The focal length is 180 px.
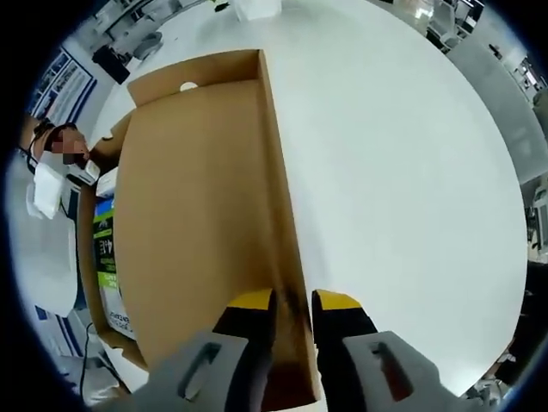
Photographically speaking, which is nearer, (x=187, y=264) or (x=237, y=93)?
(x=187, y=264)

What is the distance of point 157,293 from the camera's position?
116 mm

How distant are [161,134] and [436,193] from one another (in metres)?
0.327

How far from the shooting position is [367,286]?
15.8 centimetres

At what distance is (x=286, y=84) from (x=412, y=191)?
0.222 m

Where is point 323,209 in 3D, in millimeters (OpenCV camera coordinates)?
(50, 4, 181)

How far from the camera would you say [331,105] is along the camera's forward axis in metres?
0.203

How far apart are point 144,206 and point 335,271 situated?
0.195 meters

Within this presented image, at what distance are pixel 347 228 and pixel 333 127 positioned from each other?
0.120m

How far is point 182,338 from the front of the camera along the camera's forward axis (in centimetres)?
10.6

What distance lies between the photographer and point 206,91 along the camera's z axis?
16.6cm

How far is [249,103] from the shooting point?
0.160m

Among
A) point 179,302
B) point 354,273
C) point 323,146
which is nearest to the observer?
point 179,302

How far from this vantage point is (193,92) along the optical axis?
16.7 centimetres

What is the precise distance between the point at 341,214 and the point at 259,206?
0.093 meters

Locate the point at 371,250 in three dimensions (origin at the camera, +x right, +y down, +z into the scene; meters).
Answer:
(0.101, 0.046, 0.165)

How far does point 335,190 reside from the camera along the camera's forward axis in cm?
18.3

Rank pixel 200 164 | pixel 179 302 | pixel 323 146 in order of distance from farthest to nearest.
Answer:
pixel 323 146 → pixel 200 164 → pixel 179 302

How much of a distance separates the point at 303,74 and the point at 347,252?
0.257 meters

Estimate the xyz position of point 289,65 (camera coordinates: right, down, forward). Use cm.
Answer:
(2.1, -22.8, 23.0)

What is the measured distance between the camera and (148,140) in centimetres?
15.0

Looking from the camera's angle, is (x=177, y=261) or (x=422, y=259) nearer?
(x=177, y=261)

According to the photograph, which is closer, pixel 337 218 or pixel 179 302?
pixel 179 302
